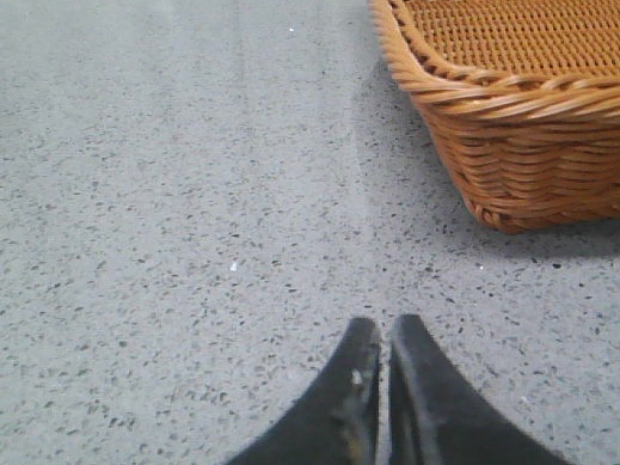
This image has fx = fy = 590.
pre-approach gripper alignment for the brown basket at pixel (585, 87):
Right: 2.3 inches, up: 1.9 inches.
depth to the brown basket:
6.6 inches.
